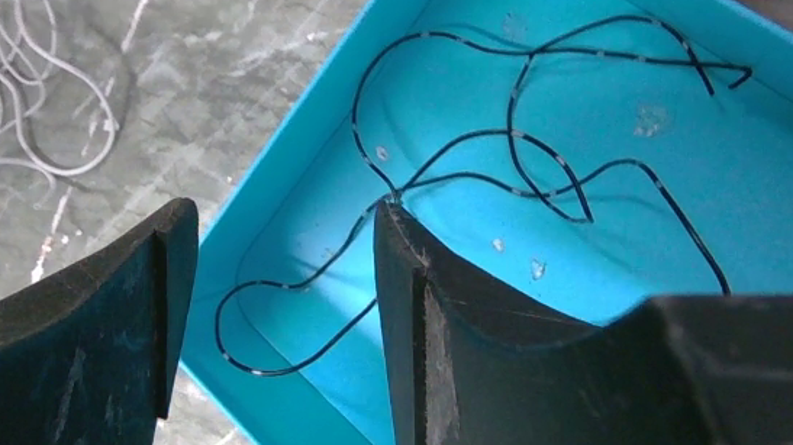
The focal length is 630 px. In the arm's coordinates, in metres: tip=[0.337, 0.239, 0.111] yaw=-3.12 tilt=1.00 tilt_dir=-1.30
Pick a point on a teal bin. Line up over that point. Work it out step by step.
Teal bin: at (777, 154)
Spot straight below the gripper: (390, 205)
Gap right in the picture ≈ 0.124 m
Gap up in the picture ≈ 0.017 m
Picture right, in the arm's axes = (cos(yaw), sin(yaw)) = (cos(-3.12), sin(-3.12)) = (-1.000, -0.022)
Picture up, in the arm's axes = (-sin(yaw), cos(yaw)) = (0.022, -1.000)
Move = gap right × picture right + gap up × picture up = 0.124 × (-1.000, -0.022) + 0.017 × (0.022, -1.000) = (-0.124, -0.020) m
Goal = tip + move = (0.337, 0.239) + (-0.124, -0.020) = (0.213, 0.219) m
Distance to move = √((-0.124)² + (-0.020)²) = 0.126 m
Lined up before moving (within 0.02 m)? 0.126 ≥ 0.02, so no
